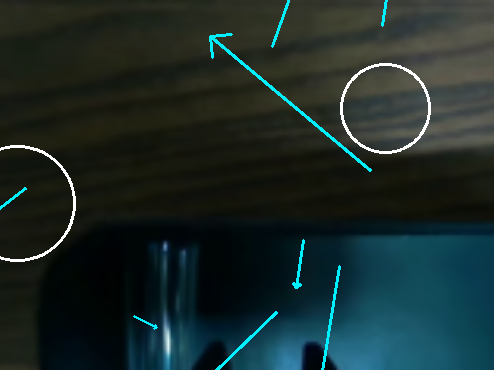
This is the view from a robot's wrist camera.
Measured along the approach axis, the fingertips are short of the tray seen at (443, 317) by 5.4 centimetres.
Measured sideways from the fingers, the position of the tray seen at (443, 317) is 6.5 centimetres right.
